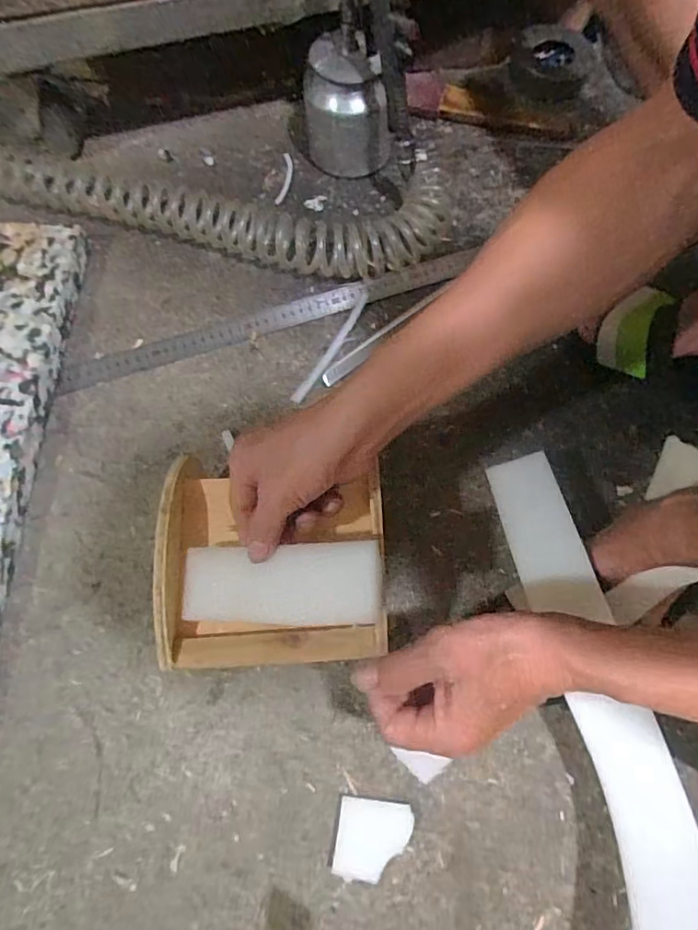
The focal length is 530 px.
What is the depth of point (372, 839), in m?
0.396
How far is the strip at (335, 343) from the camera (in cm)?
56.6
